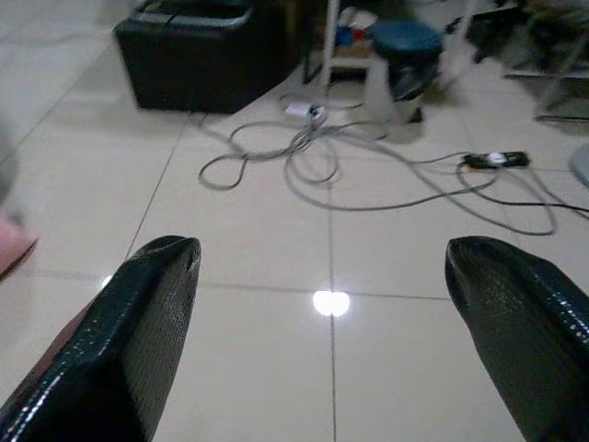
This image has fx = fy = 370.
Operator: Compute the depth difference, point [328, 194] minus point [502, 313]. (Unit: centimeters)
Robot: It's 105.5 cm deeper.
